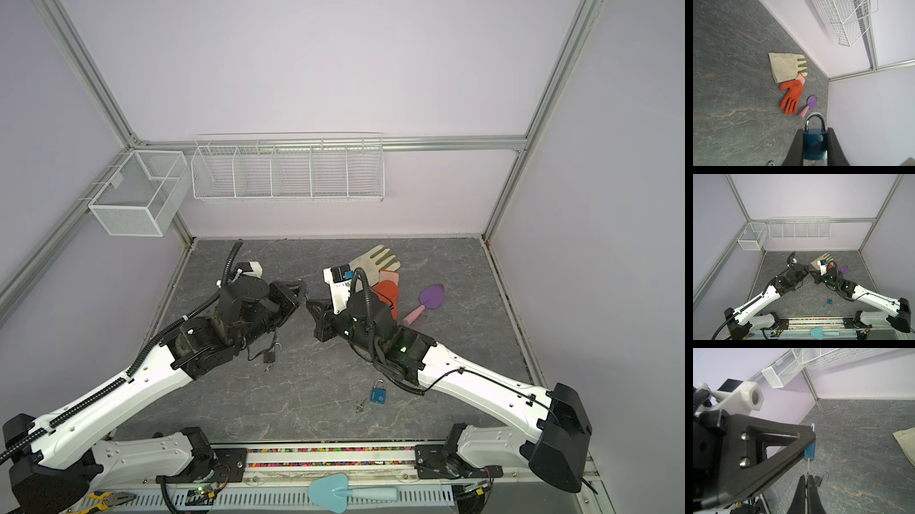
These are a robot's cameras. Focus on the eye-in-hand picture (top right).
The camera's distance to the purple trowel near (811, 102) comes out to 0.594 metres.
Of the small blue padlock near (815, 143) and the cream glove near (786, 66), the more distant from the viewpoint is the cream glove.
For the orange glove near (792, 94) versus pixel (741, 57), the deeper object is the orange glove near (792, 94).
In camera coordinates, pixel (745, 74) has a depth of 0.347 metres.
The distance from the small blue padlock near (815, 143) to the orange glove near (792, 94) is 0.396 metres.
